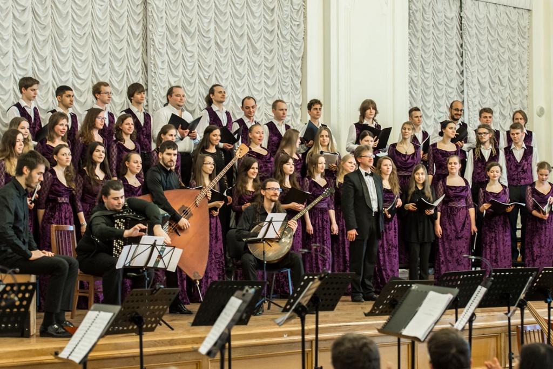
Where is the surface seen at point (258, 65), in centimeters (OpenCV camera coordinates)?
(-26, -169, 2064)

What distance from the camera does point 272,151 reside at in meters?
16.9

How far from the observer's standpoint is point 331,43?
68.7ft

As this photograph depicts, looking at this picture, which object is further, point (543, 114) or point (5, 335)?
point (543, 114)

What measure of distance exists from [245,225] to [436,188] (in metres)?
3.92

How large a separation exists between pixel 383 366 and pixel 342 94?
9.17 meters

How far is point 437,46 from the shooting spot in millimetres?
23641

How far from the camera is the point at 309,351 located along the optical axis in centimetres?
1162

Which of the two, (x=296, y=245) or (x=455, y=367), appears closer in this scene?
(x=455, y=367)

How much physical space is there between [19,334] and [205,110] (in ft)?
22.0

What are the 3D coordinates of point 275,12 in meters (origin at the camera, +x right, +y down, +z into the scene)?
(-0.01, -2.47, 20.91)

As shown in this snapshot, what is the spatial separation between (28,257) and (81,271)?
5.50ft

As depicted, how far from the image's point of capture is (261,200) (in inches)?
552

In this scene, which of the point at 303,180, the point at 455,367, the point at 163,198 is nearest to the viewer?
the point at 455,367

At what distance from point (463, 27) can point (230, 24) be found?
17.8ft

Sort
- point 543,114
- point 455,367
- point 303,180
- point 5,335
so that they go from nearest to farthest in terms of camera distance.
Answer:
1. point 455,367
2. point 5,335
3. point 303,180
4. point 543,114

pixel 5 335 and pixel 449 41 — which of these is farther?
pixel 449 41

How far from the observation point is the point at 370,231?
49.3 ft

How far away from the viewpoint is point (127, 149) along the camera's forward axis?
14.5 metres

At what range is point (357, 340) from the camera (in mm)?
6098

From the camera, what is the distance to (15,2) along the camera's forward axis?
17016 millimetres

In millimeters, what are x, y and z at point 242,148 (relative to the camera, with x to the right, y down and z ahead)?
(-345, -362, 14687)

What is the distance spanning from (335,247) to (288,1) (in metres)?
6.20
